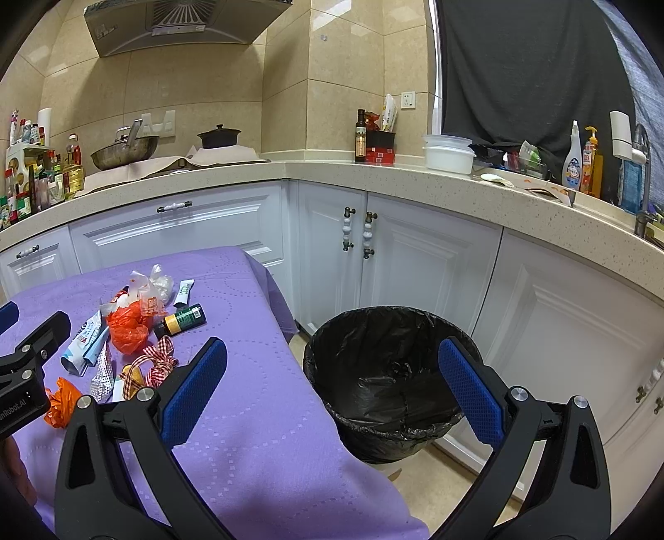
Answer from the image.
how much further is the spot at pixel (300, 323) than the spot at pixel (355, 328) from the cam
My estimate is 26.1 in.
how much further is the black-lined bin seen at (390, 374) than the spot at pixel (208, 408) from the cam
My estimate is 12.0 in.
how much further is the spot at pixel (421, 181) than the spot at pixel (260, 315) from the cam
My estimate is 4.8 in.
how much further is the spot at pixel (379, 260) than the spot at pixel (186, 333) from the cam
My estimate is 14.2 in.
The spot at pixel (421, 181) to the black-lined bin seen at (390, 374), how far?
approx 15.1 in
